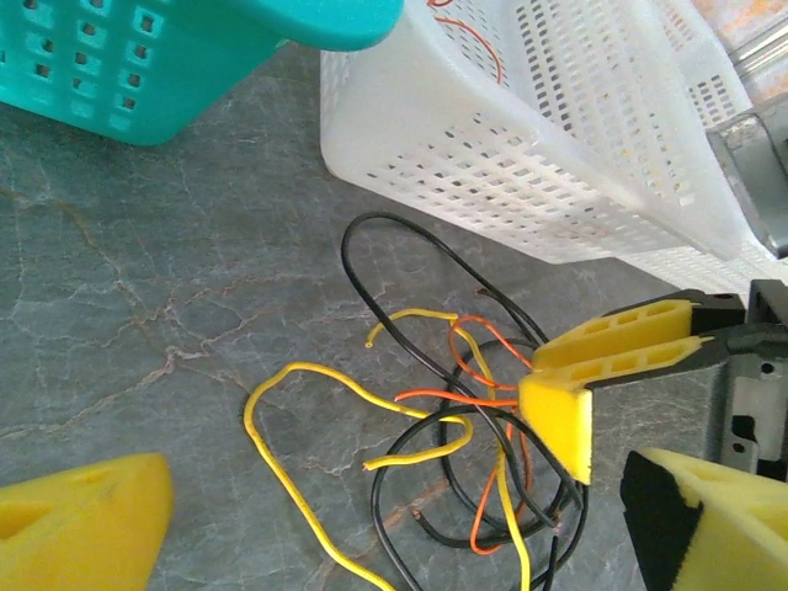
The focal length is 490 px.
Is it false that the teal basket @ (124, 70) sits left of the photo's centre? no
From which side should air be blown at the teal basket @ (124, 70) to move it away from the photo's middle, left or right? right
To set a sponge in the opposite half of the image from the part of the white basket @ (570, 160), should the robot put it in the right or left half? left
